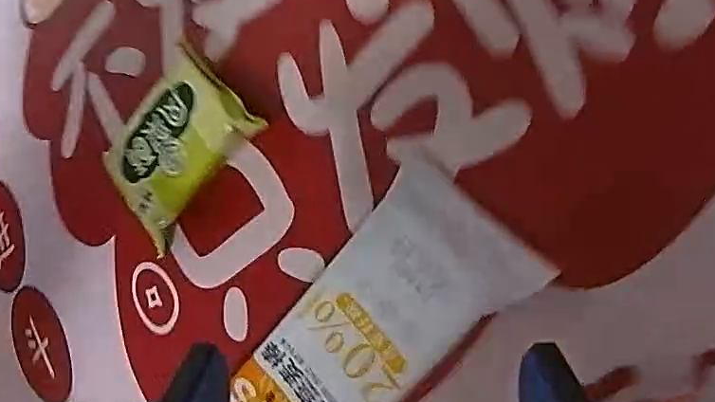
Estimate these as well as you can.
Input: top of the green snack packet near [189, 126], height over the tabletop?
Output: 18 mm
